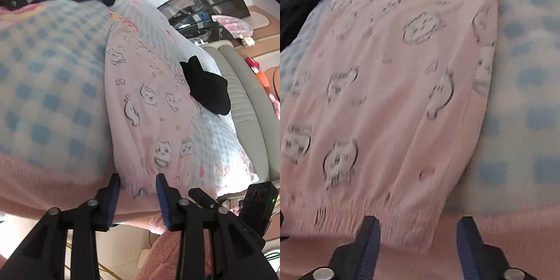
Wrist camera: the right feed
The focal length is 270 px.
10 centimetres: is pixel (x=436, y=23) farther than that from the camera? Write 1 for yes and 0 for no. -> 1
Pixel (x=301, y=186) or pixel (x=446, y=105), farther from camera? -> pixel (x=301, y=186)
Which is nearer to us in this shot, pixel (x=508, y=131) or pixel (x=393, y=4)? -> pixel (x=508, y=131)
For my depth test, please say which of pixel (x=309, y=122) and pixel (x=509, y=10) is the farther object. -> pixel (x=309, y=122)
